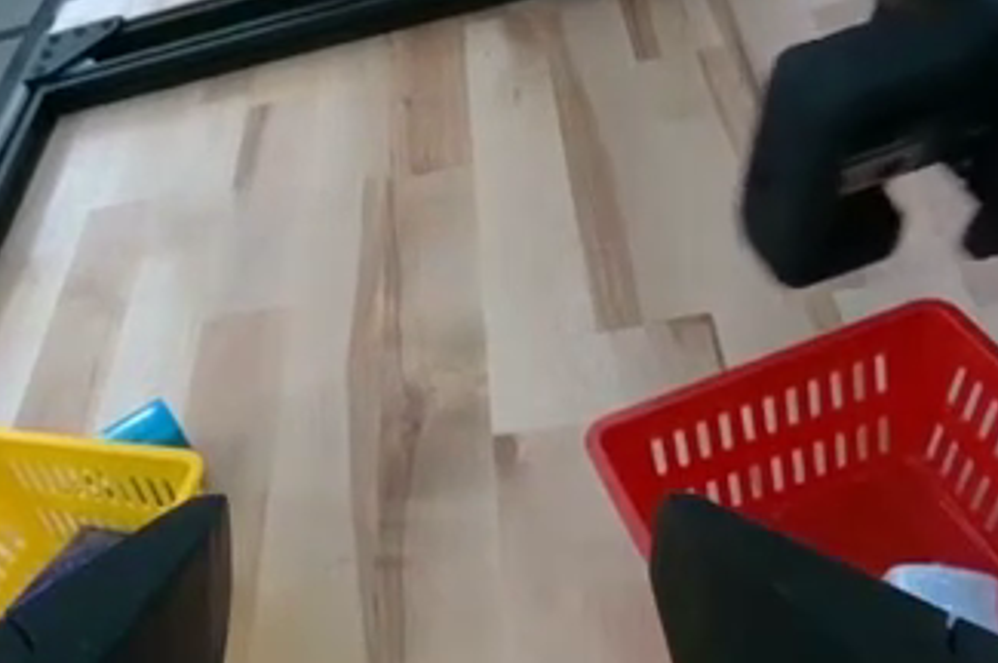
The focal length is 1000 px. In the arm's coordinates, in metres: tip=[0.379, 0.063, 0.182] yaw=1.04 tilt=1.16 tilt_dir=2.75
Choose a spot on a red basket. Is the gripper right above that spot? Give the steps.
Red basket: at (965, 458)
Going straight down, the gripper lands: below the image
Gap right in the image ≈ 0.117 m
Gap up in the image ≈ 0.114 m
Image right, in the arm's axes = (cos(yaw), sin(yaw)) = (cos(1.04), sin(1.04)) = (0.506, 0.862)
Image up, in the arm's axes = (-sin(yaw), cos(yaw)) = (-0.862, 0.506)
Move = gap right * image right + gap up * image up = 0.117 * (0.506, 0.862) + 0.114 * (-0.862, 0.506) = (-0.039, 0.159) m
New position = tip + move = (0.379, 0.063) + (-0.039, 0.159) = (0.340, 0.222) m
Distance to move = sqrt((-0.039)^2 + 0.159^2) = 0.164 m
Lined up (within 0.02 m)? 0.164 >= 0.02, so no
